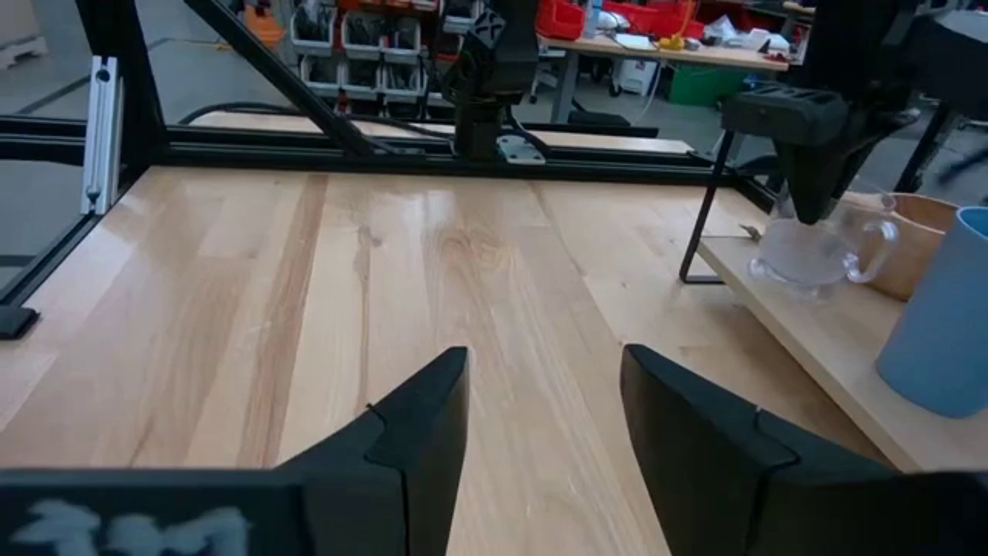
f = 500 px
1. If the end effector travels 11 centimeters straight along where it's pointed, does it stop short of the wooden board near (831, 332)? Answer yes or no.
yes
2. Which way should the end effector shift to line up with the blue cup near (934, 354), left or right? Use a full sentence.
To reach the blue cup near (934, 354), the hand has to go right.
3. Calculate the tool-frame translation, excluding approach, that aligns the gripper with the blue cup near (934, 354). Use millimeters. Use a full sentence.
The sideways and vertical offset from the gripper's axis to the blue cup near (934, 354) is 241 millimeters right and 84 millimeters down.
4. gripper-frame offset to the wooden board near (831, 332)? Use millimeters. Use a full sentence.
In the end effector's own frame, reaching the wooden board near (831, 332) takes a move of 228 millimeters right, 103 millimeters down and 222 millimeters forward.
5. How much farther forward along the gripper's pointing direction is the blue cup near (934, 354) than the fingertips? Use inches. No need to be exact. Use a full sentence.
Ignoring sideways offset, the blue cup near (934, 354) is ahead of the fingertips along the tool axis by 6 inches.
